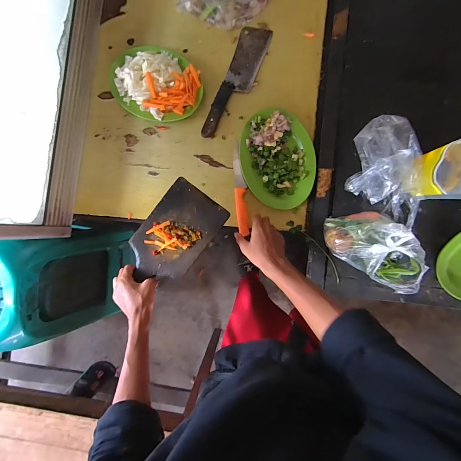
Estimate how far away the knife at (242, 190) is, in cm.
67.3
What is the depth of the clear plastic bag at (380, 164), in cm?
59.0
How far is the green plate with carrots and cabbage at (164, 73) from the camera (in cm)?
67.0
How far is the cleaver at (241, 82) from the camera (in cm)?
66.6
